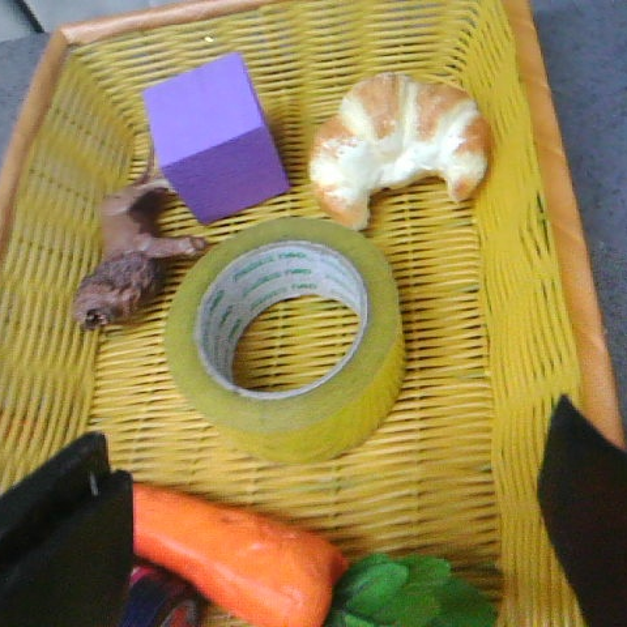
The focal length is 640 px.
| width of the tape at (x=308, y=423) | 4.2 inches |
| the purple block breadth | 2.4 inches |
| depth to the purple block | 13.5 inches |
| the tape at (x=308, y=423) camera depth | 10.5 inches |
